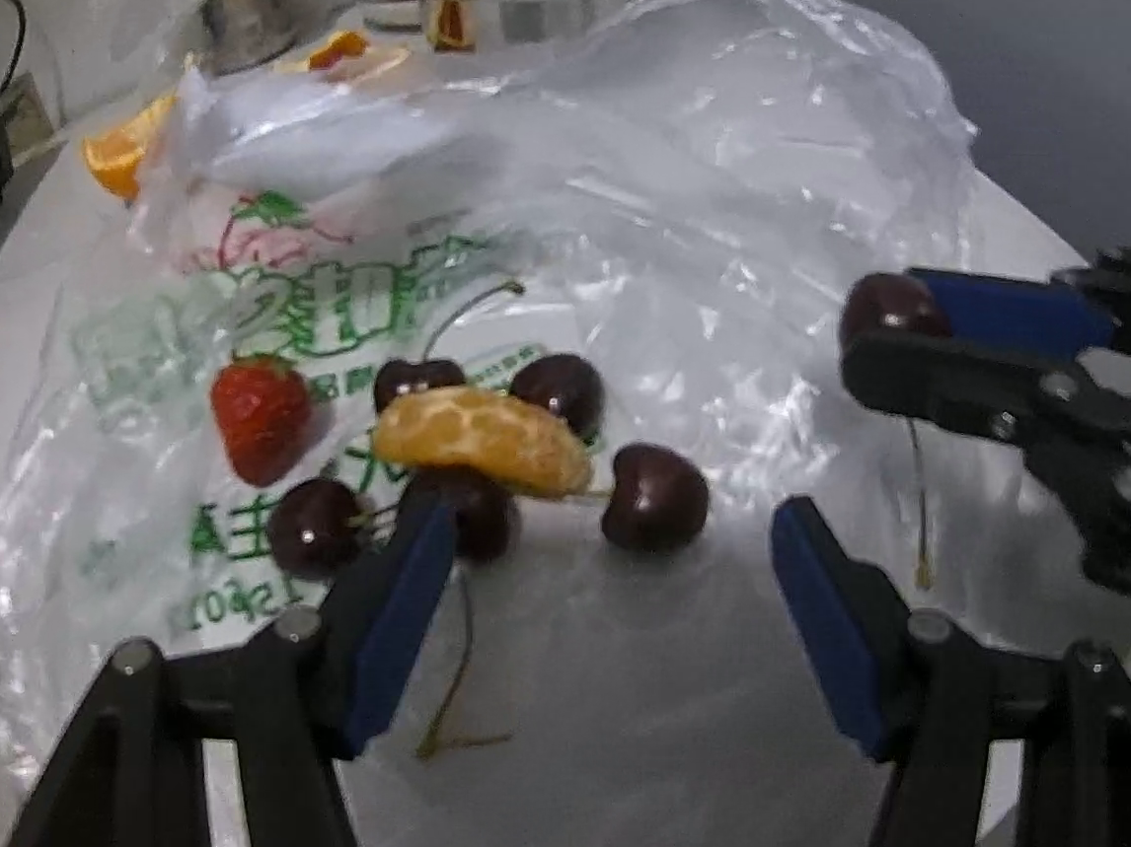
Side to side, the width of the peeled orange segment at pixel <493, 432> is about 2 cm.
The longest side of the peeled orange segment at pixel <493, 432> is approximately 5 cm.
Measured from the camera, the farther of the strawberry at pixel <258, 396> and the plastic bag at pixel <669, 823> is the strawberry.
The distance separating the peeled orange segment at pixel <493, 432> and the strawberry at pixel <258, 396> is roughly 7 cm.
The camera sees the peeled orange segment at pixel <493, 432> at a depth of 14 cm.
